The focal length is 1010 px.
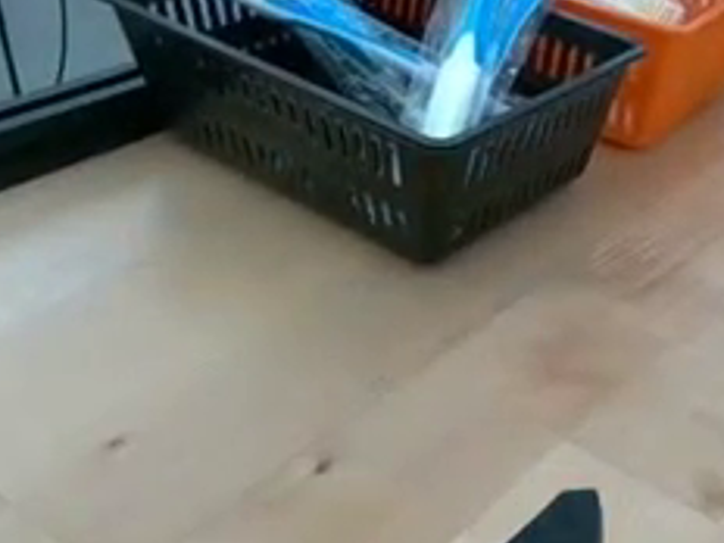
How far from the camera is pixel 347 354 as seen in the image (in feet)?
0.95

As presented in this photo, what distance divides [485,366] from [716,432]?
0.220 feet

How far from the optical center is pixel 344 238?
33.8 centimetres

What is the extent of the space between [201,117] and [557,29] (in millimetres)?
126

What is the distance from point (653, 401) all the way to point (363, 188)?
11.0 cm

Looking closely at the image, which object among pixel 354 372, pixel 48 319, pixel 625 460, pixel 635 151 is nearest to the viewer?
pixel 625 460

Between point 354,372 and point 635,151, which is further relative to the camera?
point 635,151

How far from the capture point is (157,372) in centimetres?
28.5

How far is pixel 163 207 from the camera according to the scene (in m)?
0.35

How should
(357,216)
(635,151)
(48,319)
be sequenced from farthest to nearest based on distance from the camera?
(635,151), (357,216), (48,319)

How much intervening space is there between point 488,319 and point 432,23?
118 millimetres

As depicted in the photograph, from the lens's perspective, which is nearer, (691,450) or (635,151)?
(691,450)

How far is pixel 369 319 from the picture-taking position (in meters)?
0.30

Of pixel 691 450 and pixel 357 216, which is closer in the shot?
pixel 691 450

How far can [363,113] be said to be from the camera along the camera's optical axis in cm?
29.4

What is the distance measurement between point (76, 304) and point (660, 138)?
22.6 cm

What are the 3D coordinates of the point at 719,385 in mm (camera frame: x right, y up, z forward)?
(101, -32, 274)

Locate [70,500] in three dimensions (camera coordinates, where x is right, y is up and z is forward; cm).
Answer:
(-6.5, -5.3, 24.9)

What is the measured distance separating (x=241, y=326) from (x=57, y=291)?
0.181 ft

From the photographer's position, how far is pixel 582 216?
13.74 inches

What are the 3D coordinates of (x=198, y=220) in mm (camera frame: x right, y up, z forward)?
(-50, 16, 349)

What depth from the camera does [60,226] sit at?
0.35m

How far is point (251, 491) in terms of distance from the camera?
248 mm
